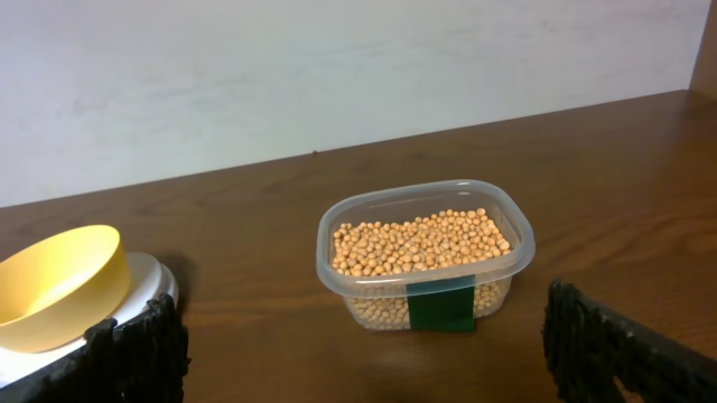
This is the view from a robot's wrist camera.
[request] What's the depth of the beans near (x=417, y=240) in this frame?
1. 18.7 centimetres
2. 29.9 centimetres
3. 7.2 centimetres
4. 11.6 centimetres
[reply] 2
[request] When you look at this photo, can you tell me which of the two, the bowl near (x=50, y=283) or the spot at pixel (x=121, y=151), is positioned farther away from the camera that took it?
1. the bowl near (x=50, y=283)
2. the spot at pixel (x=121, y=151)
[reply] 2
[request] How far off is the spot at pixel (x=74, y=38) from whoever took this picture?
1. 28.5 centimetres
2. 170.5 centimetres
3. 93.9 centimetres
4. 51.8 centimetres
[reply] 4
